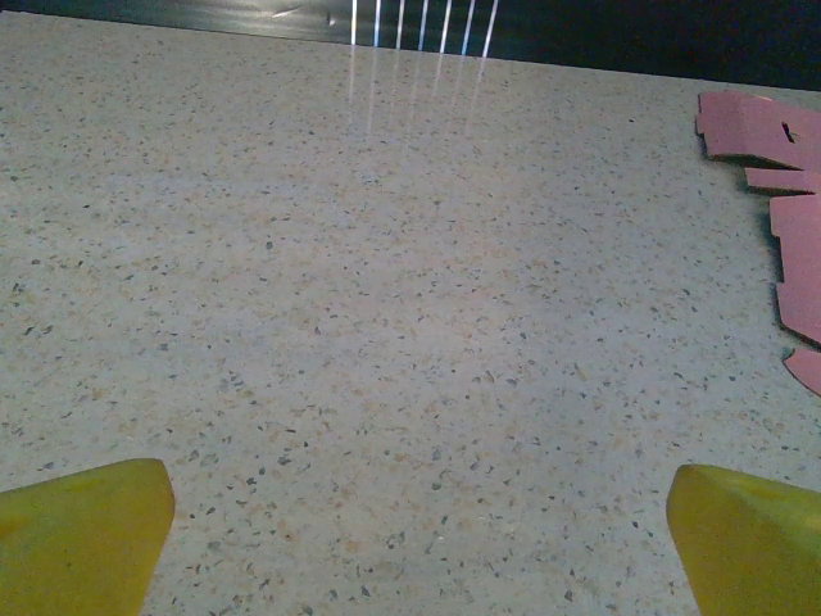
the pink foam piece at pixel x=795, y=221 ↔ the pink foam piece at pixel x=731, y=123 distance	12 cm
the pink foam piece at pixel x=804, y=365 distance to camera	23 cm
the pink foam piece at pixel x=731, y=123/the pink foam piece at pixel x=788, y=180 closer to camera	the pink foam piece at pixel x=788, y=180
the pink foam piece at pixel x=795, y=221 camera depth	29 cm
